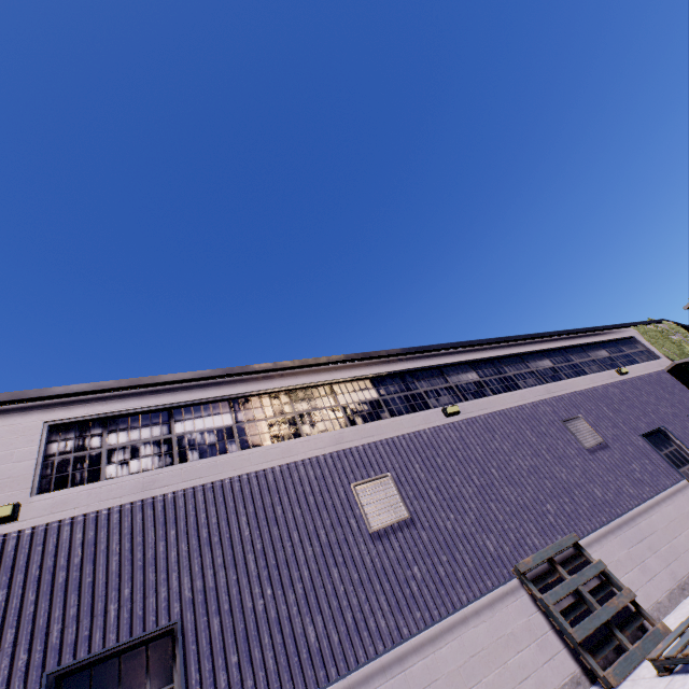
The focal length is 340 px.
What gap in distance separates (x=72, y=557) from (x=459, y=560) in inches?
264

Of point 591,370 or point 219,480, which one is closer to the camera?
point 219,480

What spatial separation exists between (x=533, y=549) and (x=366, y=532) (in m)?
3.76

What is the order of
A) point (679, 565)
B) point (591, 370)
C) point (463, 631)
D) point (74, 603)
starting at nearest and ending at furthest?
point (74, 603)
point (463, 631)
point (679, 565)
point (591, 370)

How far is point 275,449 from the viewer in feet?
24.5

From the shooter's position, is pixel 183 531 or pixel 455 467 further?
pixel 455 467

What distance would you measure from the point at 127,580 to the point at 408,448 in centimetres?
590

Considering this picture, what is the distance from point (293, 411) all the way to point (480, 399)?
5668 millimetres

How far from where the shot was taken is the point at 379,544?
21.8ft

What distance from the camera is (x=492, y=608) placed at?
636 cm

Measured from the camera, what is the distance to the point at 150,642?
4988mm

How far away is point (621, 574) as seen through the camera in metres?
7.52

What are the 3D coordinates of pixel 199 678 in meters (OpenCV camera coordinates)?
(-2.00, 4.61, 4.75)

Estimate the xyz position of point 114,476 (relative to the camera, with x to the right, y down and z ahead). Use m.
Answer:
(-4.27, 2.45, 6.40)

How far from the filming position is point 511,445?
9375 mm

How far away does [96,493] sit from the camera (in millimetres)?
6000

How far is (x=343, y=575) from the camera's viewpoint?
611 centimetres

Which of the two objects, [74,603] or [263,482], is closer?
[74,603]

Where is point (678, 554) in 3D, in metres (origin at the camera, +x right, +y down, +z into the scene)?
(8.03, 5.05, 8.27)

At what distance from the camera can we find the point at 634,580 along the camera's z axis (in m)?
7.50

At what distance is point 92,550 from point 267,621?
298 centimetres

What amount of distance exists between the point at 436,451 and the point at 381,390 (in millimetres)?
2198

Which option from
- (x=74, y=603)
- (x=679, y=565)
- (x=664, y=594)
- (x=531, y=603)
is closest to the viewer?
(x=74, y=603)
